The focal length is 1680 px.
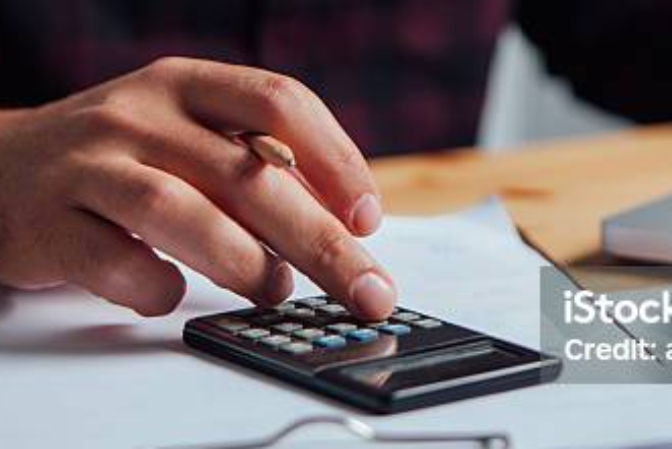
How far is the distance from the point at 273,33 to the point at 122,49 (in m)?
0.10

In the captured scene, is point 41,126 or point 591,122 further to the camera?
point 591,122

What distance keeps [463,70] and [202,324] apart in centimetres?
72

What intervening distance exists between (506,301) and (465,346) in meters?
0.08

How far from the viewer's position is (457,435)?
1.47ft

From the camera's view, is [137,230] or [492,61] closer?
[137,230]

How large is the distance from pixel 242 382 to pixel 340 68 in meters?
0.68

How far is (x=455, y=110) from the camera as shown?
1.26 metres

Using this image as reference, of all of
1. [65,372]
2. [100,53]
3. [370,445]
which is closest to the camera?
[370,445]

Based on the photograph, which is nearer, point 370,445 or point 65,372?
point 370,445

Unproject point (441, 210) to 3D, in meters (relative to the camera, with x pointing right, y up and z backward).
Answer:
(0.05, 0.01, -0.79)

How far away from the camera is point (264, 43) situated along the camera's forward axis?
3.64 ft

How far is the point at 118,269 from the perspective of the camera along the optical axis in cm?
58

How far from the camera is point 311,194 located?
0.58 metres

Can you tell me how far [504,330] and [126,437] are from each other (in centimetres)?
15

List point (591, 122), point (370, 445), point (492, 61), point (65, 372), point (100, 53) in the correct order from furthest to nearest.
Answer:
point (591, 122), point (492, 61), point (100, 53), point (65, 372), point (370, 445)

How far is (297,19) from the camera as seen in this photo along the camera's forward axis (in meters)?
1.12

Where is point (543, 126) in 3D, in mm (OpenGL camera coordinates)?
(332, 156, -2678)

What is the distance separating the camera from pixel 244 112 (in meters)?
0.59

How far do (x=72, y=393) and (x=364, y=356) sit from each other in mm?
88

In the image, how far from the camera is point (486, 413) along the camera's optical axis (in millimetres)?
478

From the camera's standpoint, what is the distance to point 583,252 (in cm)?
72

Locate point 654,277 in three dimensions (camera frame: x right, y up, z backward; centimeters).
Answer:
(12, -2, -65)
